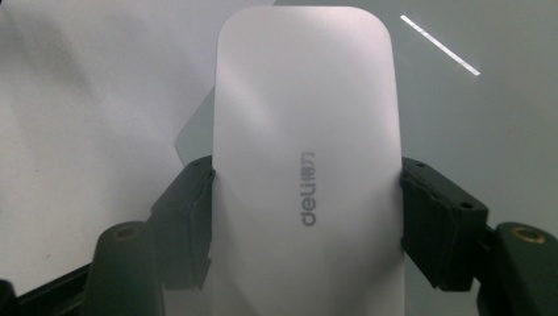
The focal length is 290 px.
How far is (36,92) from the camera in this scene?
18.6cm

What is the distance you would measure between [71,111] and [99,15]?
12.5cm

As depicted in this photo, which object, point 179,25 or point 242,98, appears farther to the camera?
point 179,25

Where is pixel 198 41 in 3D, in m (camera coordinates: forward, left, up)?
(0.297, 0.084, 0.121)

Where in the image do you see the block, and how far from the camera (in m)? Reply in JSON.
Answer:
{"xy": [305, 132], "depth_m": 0.090}

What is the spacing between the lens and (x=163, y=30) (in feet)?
0.933

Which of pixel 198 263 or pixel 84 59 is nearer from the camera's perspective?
pixel 198 263

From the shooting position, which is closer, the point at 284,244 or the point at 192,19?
the point at 284,244

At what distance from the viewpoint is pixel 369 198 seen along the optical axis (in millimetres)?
87

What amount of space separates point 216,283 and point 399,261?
0.180 feet

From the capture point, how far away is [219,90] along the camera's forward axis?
9.3 centimetres

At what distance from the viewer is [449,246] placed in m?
0.069

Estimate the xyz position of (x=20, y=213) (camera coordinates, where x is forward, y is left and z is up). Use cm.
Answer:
(14.2, 12.9, -2.8)

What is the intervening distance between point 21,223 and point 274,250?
5.39 inches

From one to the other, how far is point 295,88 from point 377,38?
3.3cm

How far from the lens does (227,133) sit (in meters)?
0.089

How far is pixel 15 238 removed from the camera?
0.135 m

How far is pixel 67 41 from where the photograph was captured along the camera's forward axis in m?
0.225
